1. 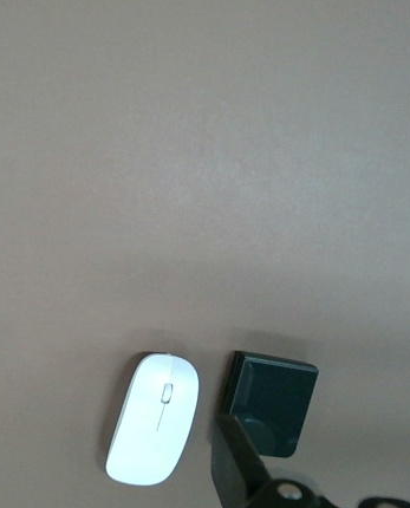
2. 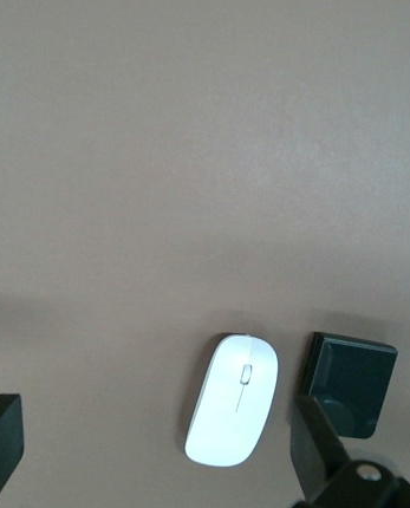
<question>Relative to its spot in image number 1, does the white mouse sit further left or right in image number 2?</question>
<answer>right</answer>
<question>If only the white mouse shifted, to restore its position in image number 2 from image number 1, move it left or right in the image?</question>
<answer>right</answer>
